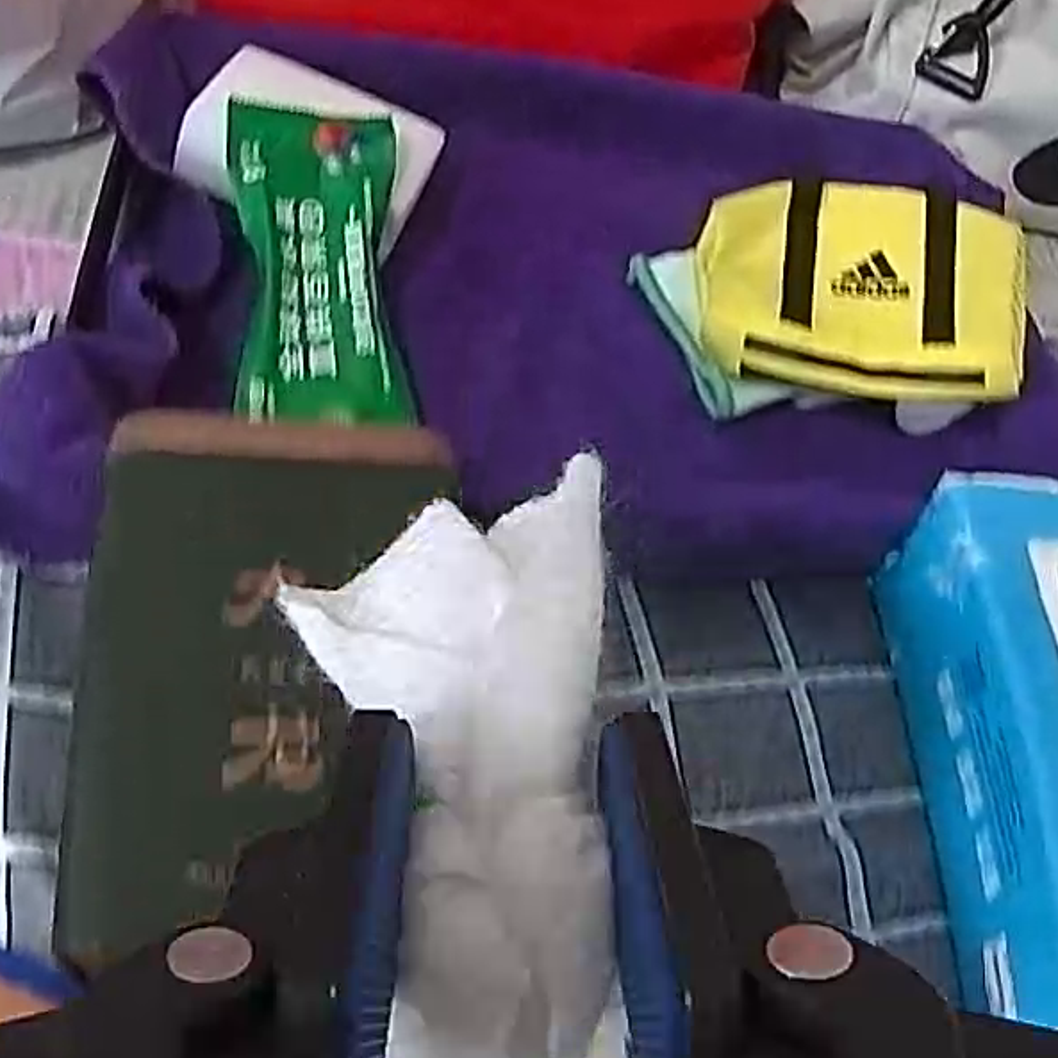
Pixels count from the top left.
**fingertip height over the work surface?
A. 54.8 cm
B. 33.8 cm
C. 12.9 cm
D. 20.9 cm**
C. 12.9 cm

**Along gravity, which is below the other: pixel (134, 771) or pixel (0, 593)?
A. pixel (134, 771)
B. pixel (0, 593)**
B. pixel (0, 593)

